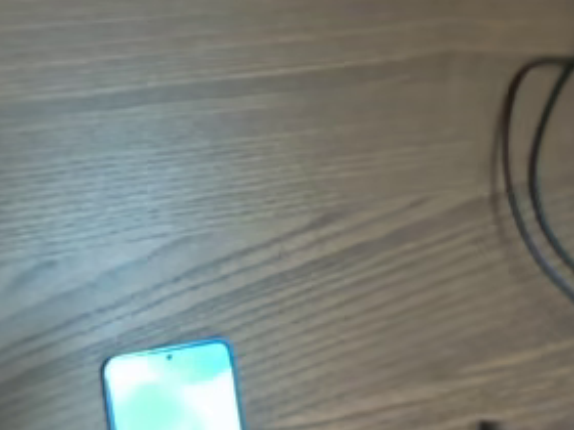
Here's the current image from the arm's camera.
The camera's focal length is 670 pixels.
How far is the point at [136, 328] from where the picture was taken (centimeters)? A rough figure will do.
I'd say 38cm.
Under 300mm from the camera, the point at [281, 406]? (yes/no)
no
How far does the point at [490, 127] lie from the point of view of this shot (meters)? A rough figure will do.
Around 0.50m.
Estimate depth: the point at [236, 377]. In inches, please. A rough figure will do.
I'd estimate 16in.
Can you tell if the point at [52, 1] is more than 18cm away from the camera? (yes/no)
yes
